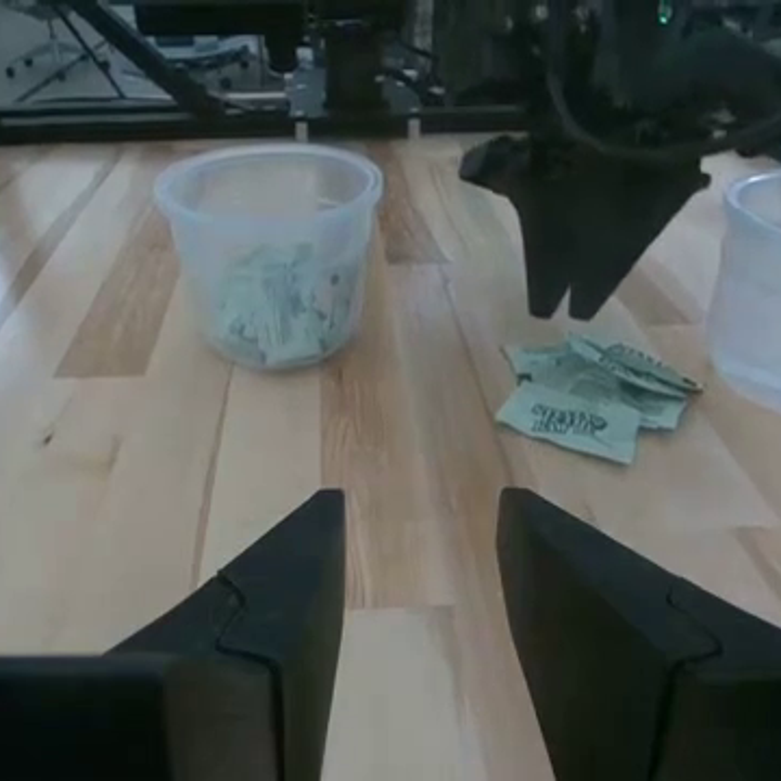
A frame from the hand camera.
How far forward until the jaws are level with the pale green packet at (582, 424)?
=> Roughly 0.194 m.
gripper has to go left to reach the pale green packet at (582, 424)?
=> No.
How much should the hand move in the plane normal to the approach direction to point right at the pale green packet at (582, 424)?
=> 0.090 m to the right; 0.068 m down.
